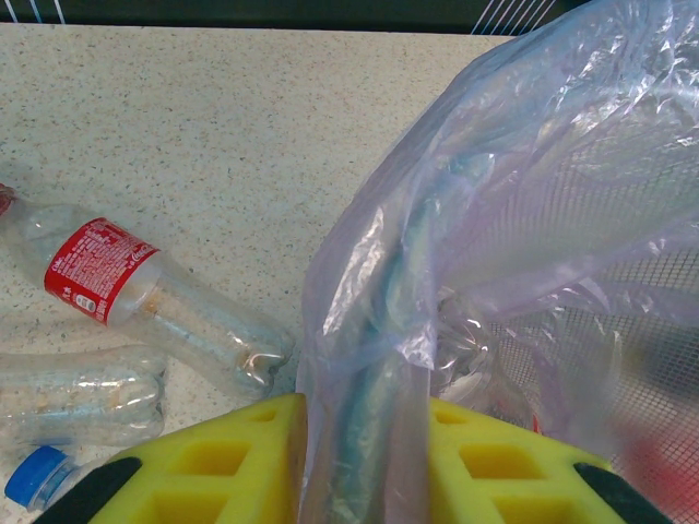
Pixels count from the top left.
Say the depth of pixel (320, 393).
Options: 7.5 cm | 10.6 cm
7.5 cm
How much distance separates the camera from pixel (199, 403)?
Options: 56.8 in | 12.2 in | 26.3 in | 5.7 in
12.2 in
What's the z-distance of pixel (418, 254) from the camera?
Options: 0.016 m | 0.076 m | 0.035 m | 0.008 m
0.076 m
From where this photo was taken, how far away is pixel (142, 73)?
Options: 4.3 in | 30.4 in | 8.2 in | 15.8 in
15.8 in
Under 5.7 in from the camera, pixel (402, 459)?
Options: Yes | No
Yes
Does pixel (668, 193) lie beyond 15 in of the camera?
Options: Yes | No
No
